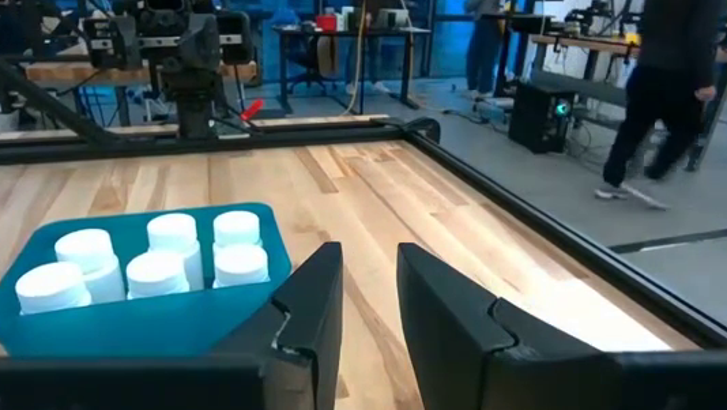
does the camera sit more than 76 cm from the surface at x=128, y=224
(yes/no)
=> No
Where along the depth axis is the surface at x=633, y=147, counting from the camera in centimeters? Digits only.
=> 269.5
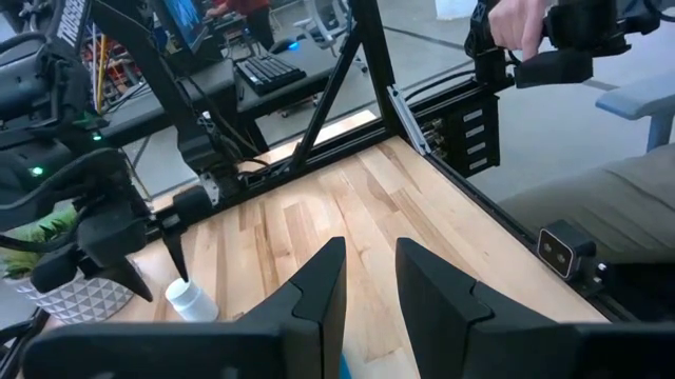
does the camera sit more than 10 cm from the surface at x=84, y=227
(yes/no)
=> Yes
Where along the depth axis is the surface at x=88, y=118, counting from the camera in centimeters? Digits only.
=> 34.8
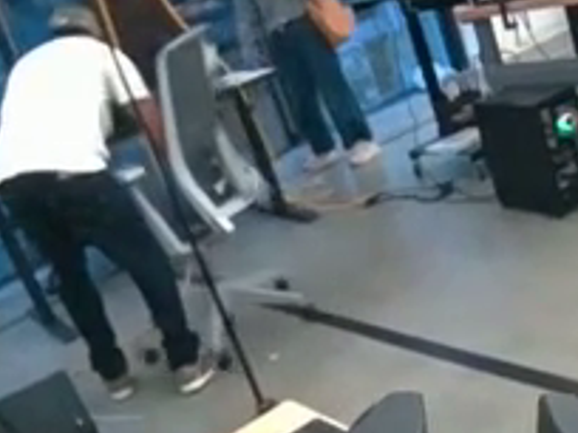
does the camera sit more than 200 cm from the surface at x=559, y=140
(yes/no)
=> Yes
Where along the depth axis is the surface at x=290, y=151, counting from the camera in centimeters? Digits only.
=> 522.1
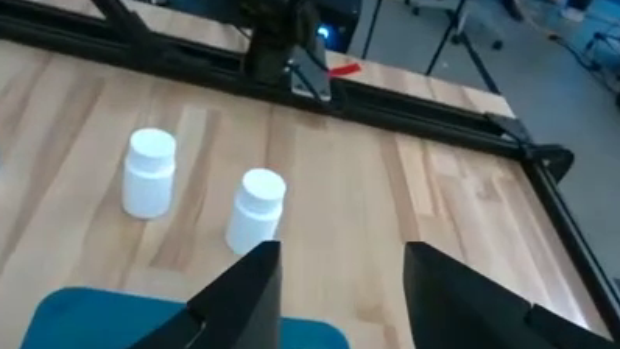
does the camera sit more than 90 cm from the surface at x=461, y=156
(yes/no)
=> No
Where along the depth axis is the surface at x=525, y=156, counting from the camera in centimeters? Digits only.
=> 69.0
